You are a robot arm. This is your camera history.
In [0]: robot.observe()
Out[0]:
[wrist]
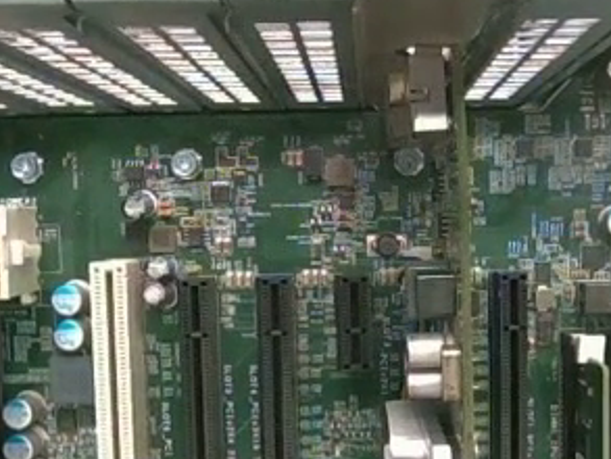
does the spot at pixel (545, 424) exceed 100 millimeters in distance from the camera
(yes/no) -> Yes
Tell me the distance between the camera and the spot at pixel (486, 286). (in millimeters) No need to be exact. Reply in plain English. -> 213 millimeters, roughly.
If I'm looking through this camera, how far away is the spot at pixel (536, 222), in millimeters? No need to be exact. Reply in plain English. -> The spot at pixel (536, 222) sits about 215 millimeters away.
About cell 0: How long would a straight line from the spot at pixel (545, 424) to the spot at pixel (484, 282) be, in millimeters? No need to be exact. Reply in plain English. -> Estimated: 43 millimeters.
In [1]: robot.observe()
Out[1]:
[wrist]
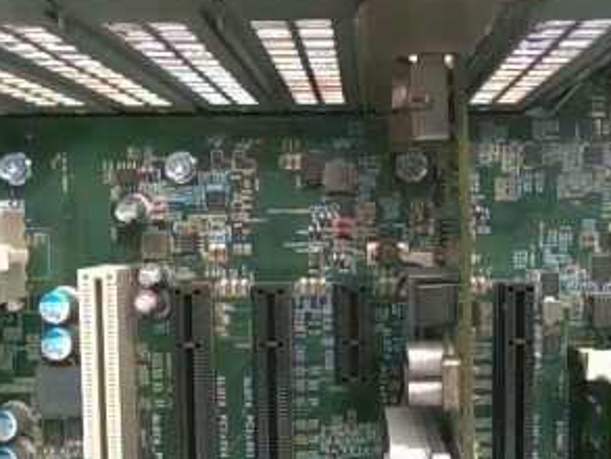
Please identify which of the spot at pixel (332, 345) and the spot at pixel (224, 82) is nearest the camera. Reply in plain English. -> The spot at pixel (224, 82) sits closer.
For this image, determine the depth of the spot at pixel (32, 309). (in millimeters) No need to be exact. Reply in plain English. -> It's about 217 millimeters away.
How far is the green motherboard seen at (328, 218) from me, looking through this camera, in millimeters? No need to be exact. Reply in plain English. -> It's roughly 211 millimeters from the lens.
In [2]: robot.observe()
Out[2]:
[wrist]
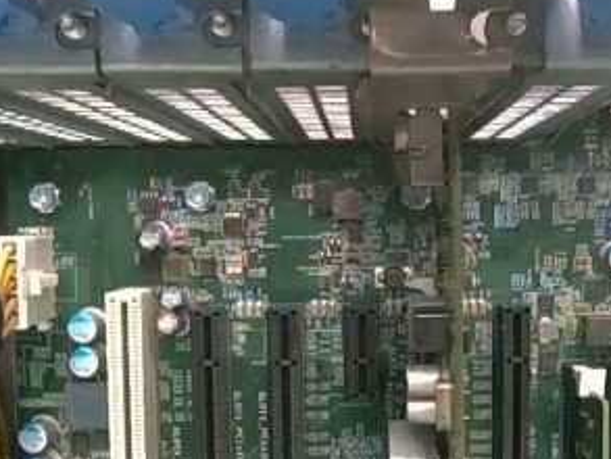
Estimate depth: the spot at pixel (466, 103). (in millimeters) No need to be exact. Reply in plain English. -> Maybe 136 millimeters.
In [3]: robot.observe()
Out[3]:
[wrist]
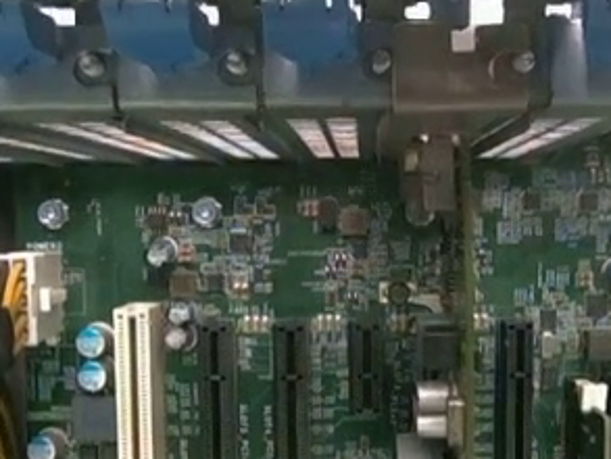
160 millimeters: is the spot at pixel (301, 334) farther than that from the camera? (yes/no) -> Yes
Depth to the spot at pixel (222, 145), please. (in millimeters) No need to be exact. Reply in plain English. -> It's roughly 179 millimeters from the lens.
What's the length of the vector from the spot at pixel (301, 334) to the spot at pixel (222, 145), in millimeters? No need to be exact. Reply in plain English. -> roughly 63 millimeters
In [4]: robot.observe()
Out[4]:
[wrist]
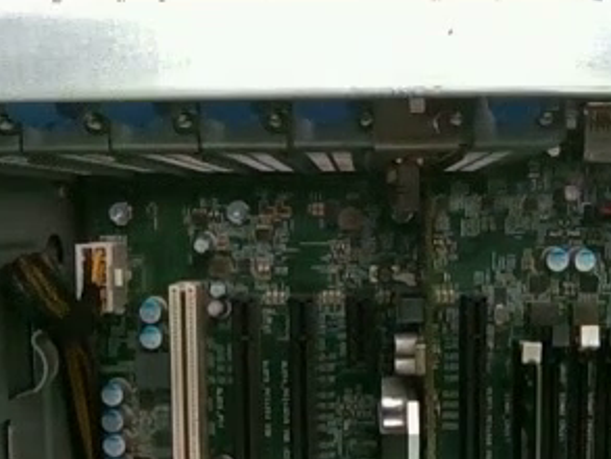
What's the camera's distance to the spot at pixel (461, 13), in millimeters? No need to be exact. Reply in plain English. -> Its depth is about 144 millimeters.
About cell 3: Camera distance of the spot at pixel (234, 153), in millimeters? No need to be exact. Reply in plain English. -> About 198 millimeters.
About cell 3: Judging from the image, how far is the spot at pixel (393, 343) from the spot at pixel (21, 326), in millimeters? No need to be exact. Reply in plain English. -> Around 95 millimeters, point to point.
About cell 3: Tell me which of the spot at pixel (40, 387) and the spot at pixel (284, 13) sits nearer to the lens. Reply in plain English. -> The spot at pixel (284, 13) is closer.
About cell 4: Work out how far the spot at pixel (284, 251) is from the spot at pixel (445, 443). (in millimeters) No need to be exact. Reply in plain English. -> They're about 91 millimeters apart.
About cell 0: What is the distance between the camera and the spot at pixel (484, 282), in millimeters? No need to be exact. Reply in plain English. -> Close to 214 millimeters.
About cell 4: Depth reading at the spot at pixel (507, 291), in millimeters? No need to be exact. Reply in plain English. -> Depth: 292 millimeters.
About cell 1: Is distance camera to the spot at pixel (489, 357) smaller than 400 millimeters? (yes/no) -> Yes
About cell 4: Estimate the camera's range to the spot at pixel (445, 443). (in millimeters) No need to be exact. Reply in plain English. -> Somewhere near 294 millimeters.
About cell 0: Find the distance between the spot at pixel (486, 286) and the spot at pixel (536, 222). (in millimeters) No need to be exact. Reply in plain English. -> About 22 millimeters, straight-line.
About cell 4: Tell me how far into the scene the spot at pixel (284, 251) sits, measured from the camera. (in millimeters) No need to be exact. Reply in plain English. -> About 299 millimeters.
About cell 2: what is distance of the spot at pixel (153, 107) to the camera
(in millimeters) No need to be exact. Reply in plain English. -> I'd estimate 152 millimeters.
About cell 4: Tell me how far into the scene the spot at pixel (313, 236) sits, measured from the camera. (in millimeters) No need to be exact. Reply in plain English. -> I'd say 298 millimeters.
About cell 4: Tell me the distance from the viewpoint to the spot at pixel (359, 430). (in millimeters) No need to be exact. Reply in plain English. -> Close to 297 millimeters.
